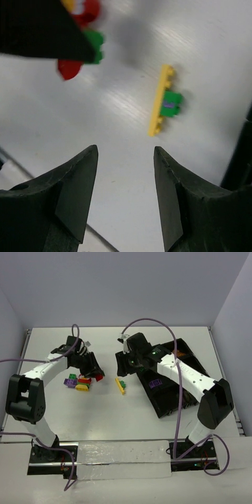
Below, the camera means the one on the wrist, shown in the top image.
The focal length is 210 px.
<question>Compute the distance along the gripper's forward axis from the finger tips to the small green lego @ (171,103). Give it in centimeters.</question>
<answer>11.3 cm</answer>
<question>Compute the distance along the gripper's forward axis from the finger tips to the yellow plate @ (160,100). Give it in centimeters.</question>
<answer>11.5 cm</answer>
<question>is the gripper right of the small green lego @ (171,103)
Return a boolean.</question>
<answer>false</answer>
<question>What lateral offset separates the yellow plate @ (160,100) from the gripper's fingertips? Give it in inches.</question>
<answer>1.6 in right</answer>
